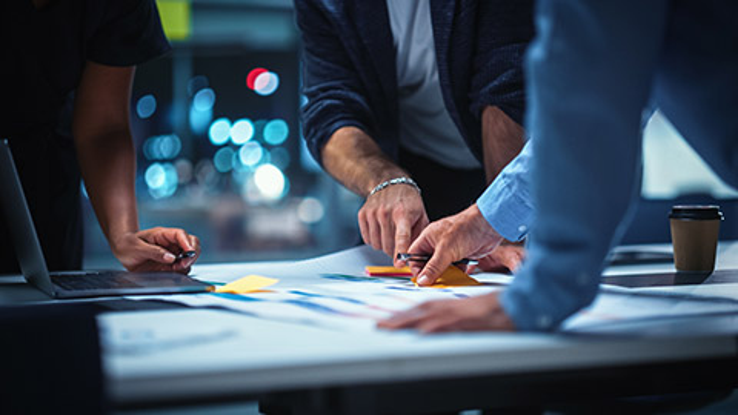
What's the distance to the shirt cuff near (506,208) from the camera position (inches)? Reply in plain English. From where the picture was taken, the shirt cuff near (506,208) is about 63.5 inches away.
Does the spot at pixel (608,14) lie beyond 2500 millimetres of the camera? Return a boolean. False
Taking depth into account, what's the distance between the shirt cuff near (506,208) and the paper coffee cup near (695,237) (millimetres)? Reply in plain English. The Euclidean distance from the shirt cuff near (506,208) to the paper coffee cup near (695,237) measures 470 millimetres.
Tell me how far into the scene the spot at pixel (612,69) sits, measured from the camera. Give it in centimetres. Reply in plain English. The spot at pixel (612,69) lies at roughly 117.6 centimetres from the camera.
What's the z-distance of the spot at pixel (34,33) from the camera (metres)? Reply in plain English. The spot at pixel (34,33) lies at roughly 1.907 metres from the camera.
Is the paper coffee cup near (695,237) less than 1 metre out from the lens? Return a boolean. False
